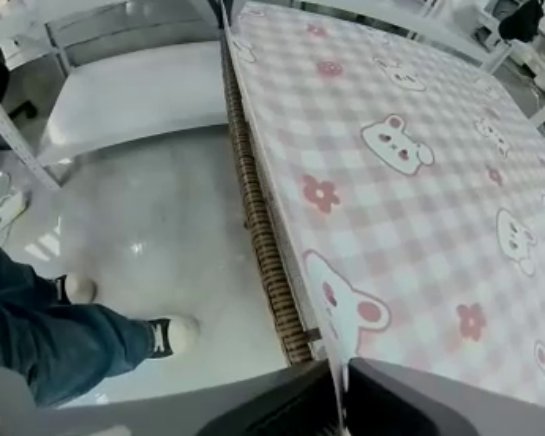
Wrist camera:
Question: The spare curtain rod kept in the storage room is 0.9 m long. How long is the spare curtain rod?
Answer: It is 0.9 m long.

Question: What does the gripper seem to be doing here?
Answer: It seems to be handling the edge of the checked cover, perhaps to straighten or fold it.

Question: Could you estimate how far point (311,105) is from the camera? Reply in plain English.
Answer: Estimated at 0.239 metres.

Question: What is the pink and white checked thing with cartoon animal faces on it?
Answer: It looks like a patterned cloth or cover spread over a flat surface.

Question: In terms of depth, which comes first from the camera: point (460,379) or point (142,190)? Reply in plain English.
Answer: Point (460,379) is closest.

Question: Give me the range from the camera to the brown ribbed strip at (259,226). Reply in plain English.
Answer: It's about 0.174 metres away.

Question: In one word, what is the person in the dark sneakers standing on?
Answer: Floor

